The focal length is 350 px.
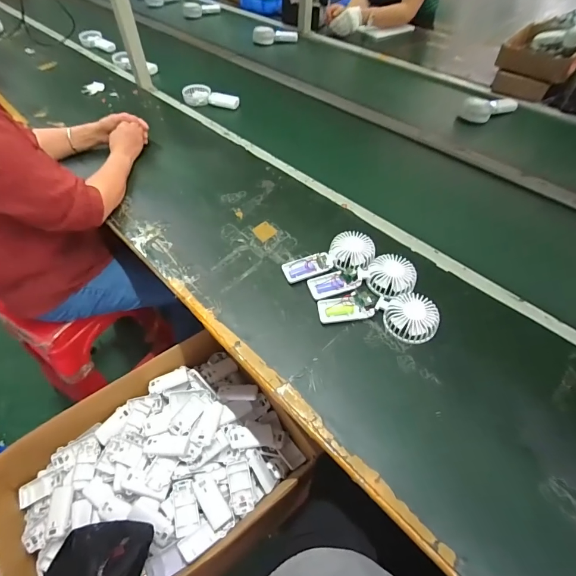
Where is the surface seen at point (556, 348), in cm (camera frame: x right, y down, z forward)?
(42.0, 9.6, 56.4)

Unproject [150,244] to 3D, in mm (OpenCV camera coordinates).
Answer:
(-290, -90, 736)

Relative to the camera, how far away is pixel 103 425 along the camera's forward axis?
2.579 ft

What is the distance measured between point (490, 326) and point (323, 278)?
0.294m

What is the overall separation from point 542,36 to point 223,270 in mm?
1233

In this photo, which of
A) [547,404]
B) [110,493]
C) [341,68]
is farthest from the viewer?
[341,68]

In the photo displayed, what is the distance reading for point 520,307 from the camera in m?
0.618

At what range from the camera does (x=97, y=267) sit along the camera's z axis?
2.825 ft

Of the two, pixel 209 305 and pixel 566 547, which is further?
pixel 209 305

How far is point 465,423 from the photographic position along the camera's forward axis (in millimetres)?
554

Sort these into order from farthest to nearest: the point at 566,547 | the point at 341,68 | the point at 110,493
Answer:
the point at 341,68
the point at 110,493
the point at 566,547

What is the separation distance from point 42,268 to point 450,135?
1155mm

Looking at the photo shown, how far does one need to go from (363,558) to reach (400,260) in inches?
18.75

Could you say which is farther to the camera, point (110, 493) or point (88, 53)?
point (88, 53)

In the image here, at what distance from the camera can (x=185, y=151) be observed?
0.928 m

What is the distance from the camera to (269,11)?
1592mm

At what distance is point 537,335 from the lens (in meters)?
0.577

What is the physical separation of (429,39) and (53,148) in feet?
5.069

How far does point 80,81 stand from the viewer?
118.4 centimetres

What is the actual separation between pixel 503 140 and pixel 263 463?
1093 millimetres

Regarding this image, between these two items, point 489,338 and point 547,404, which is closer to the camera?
point 547,404

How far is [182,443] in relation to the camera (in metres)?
0.719

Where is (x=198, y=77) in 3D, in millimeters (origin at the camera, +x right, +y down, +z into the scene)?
(-333, -777, 1317)
